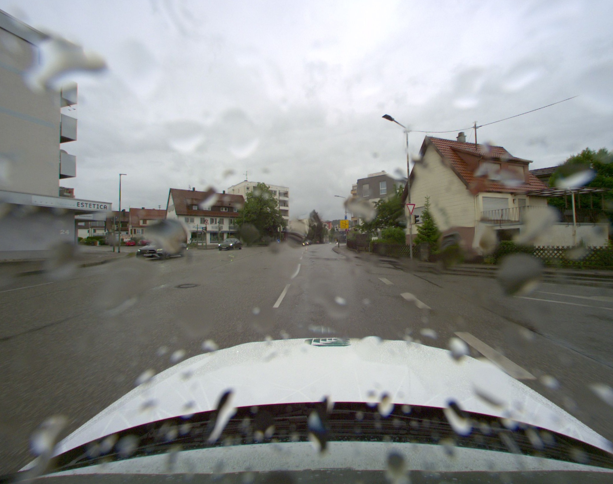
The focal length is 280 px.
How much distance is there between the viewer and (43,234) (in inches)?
785

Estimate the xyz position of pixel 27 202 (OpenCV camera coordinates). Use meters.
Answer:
(-16.88, -2.37, 17.96)

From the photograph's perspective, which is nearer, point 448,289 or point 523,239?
point 448,289

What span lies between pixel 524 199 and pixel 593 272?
10720 millimetres

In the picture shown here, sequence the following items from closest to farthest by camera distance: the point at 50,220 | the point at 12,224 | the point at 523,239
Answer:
the point at 523,239
the point at 12,224
the point at 50,220

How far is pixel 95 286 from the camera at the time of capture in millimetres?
9153

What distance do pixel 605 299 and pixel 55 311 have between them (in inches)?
467

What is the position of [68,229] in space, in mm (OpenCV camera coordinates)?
(-17107, -926, 21222)

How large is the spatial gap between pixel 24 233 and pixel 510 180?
32.7 m

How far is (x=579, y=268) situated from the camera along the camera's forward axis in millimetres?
10799

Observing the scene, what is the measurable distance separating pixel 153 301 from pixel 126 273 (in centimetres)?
614

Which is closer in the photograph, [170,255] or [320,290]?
[320,290]

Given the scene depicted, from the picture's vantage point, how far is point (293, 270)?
12.9 m

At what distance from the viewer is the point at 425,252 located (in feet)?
53.8

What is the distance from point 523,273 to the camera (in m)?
11.0

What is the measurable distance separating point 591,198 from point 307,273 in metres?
25.6

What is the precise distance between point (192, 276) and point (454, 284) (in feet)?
30.1

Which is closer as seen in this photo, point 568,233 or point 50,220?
point 568,233

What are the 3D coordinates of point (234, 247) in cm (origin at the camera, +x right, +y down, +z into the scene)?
(-865, 61, 3467)

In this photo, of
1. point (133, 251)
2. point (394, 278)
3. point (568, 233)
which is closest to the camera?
point (394, 278)

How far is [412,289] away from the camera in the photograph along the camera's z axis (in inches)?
305

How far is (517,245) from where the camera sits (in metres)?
13.2

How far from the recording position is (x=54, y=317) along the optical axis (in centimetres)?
587
